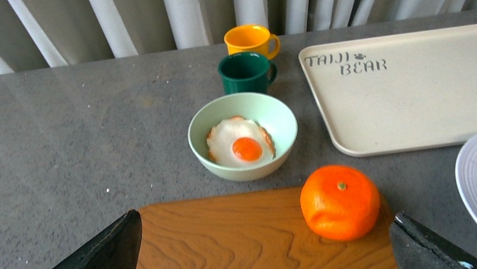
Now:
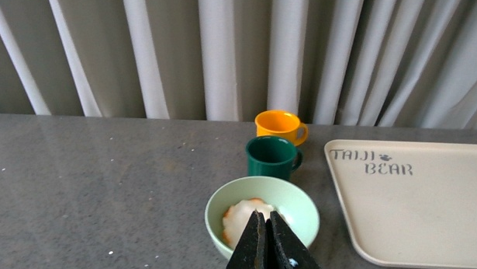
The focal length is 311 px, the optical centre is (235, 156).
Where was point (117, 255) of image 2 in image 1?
[114, 191]
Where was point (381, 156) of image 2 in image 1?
[355, 56]
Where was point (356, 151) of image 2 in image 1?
[330, 54]
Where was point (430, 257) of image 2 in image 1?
[405, 142]
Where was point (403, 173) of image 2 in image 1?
[378, 69]
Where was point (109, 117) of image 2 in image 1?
[76, 63]
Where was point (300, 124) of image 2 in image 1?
[270, 36]
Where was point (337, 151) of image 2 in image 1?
[311, 58]
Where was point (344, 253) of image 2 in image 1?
[325, 151]
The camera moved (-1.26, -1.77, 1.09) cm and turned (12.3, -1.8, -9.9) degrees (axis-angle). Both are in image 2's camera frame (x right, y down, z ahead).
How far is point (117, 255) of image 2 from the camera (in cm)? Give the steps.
Match in image 1: (114, 191)
Lens distortion: small
Corrected for the turn = (114, 191) rotated by (-12.3, 1.8, 9.9) degrees = (110, 238)
Shift in y = 238 - 255 = -17 px
Pixels from centre = 238 - 156 = 82 px
Depth = (focal length * move down - pixels from centre * move ahead) / shift = (311 * (-1.77) - 82 * 1.09) / (-17) = (-550.47 - 89.38) / (-17) = -639.85 / (-17) = 37.6 cm
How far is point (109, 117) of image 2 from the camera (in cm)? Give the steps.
Match in image 1: (76, 63)
Lens distortion: small
Corrected for the turn = (76, 63) rotated by (-12.3, 1.8, 9.9) degrees = (107, 110)
Shift in y = 110 - 117 = -7 px, too small to triangulate
Depth by eye ~ 66.9 cm
